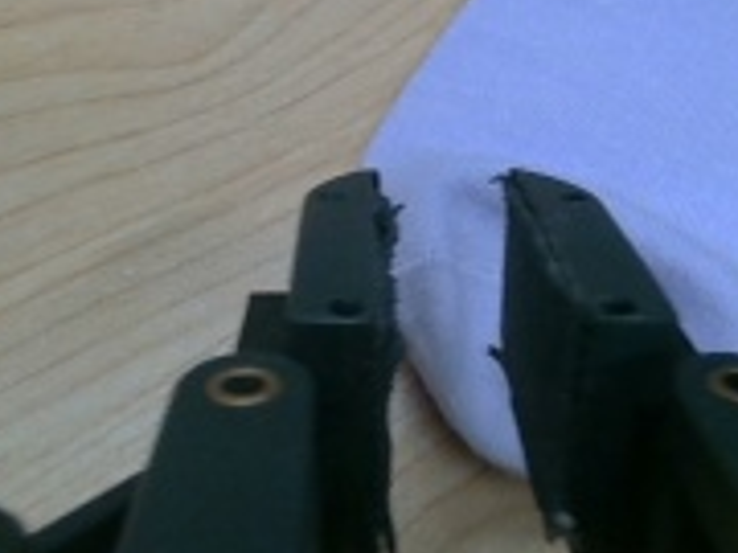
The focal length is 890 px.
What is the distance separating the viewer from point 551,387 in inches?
3.22

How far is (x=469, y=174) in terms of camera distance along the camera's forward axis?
5.30 inches

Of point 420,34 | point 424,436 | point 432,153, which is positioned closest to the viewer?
point 424,436

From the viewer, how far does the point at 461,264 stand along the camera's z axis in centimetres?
11.7

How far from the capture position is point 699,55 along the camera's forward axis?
167mm

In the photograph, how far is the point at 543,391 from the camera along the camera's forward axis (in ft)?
0.279

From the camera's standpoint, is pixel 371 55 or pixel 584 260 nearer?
pixel 584 260

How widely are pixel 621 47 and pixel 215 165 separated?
0.080 meters

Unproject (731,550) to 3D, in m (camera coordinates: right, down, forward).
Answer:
(0.024, 0.018, 0.062)

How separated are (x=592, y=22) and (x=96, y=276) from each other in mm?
103

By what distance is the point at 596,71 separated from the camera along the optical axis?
0.161 meters

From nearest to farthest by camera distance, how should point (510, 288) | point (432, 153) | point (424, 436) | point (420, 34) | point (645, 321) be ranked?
point (645, 321) < point (510, 288) < point (424, 436) < point (432, 153) < point (420, 34)

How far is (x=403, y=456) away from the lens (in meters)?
0.118

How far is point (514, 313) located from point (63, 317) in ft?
0.221

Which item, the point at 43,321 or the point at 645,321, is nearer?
the point at 645,321

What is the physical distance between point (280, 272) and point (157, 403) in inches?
1.05

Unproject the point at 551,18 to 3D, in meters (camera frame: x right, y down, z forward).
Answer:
(0.035, -0.049, 0.166)

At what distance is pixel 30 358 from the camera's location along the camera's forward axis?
0.123m

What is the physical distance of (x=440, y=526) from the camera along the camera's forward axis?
0.122m

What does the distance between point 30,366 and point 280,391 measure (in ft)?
0.219

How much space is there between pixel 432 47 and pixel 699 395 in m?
0.105

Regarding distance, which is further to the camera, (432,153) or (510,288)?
(432,153)

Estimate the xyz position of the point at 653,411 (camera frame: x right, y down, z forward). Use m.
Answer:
(0.024, 0.011, 0.076)
